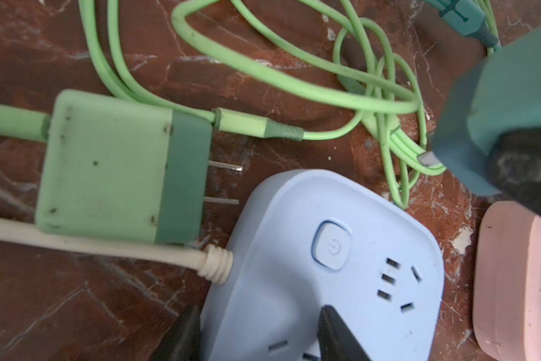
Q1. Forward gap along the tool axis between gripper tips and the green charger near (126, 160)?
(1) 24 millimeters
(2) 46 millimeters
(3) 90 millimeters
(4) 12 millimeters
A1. 4

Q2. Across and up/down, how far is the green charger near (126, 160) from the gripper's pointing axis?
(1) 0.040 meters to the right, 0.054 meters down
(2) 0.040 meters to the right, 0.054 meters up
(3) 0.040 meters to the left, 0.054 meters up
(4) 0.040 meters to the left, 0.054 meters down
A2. 3

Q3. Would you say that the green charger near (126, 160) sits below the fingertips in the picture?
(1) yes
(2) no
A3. 2

